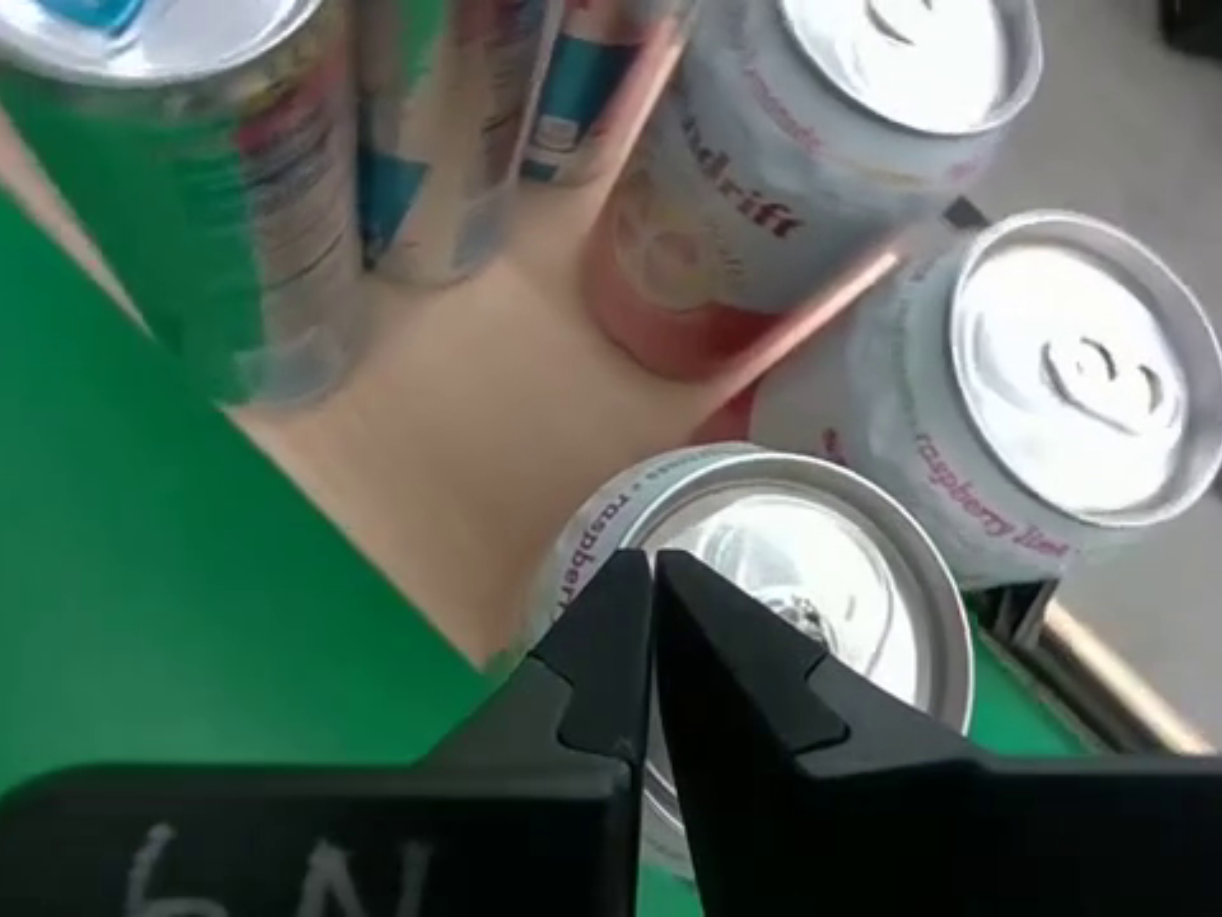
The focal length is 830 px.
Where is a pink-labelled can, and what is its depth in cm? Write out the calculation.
Location: (1011, 385)
Opposite edges: (894, 278), (1063, 568)
Span in the image = sqrt((1063 - 894)^2 + (568 - 278)^2) = 336 px
Real span ≈ 5.7 cm
Depth = focal length * real span / span in the image = 830 * 5.7 / 336 = 14.1 cm
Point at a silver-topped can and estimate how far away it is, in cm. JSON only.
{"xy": [798, 531], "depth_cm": 12.8}
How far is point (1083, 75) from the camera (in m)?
1.760
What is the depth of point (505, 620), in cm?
22.6
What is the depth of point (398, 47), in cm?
14.5
